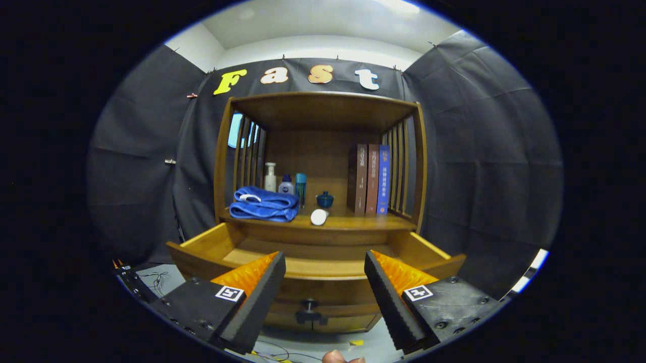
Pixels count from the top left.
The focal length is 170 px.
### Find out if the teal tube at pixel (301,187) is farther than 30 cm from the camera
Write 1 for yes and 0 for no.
1

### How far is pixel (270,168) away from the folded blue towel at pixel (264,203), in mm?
about 222 mm

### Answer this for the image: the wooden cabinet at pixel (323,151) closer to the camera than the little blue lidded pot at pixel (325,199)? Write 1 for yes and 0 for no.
0

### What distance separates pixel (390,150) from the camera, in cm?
about 56.0 cm

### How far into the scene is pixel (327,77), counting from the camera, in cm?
about 104.0 cm

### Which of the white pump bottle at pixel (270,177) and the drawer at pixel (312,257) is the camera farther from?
the white pump bottle

